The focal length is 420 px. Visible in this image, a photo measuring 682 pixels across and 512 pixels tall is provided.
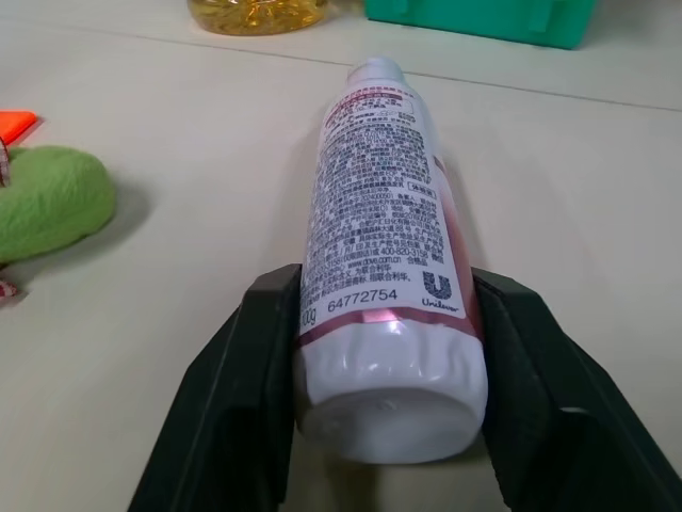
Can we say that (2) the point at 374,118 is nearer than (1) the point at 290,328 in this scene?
No

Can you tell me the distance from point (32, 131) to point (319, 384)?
7.48 inches

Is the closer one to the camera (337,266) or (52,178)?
(337,266)

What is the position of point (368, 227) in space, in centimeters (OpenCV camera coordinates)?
(0.6, -0.5, 8.0)

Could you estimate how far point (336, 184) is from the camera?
9.9 cm

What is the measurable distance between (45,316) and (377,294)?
0.301ft

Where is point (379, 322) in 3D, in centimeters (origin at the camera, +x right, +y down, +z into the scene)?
(0.7, 1.1, 6.8)

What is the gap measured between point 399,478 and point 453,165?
109mm

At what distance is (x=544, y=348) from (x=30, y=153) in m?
0.149

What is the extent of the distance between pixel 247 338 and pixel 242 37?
0.856 feet

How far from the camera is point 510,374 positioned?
0.068 m

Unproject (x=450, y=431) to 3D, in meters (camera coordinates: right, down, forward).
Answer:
(0.020, 0.030, 0.073)

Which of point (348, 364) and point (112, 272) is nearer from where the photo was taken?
point (348, 364)

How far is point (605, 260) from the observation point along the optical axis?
0.115 metres

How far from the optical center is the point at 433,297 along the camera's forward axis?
7.1cm

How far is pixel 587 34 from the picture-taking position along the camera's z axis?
0.246 m

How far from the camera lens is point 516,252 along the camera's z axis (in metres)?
0.117

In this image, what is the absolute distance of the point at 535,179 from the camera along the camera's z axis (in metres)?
0.144

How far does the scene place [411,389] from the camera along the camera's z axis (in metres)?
0.064

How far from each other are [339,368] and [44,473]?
0.206ft

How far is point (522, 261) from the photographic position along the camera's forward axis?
0.373 ft
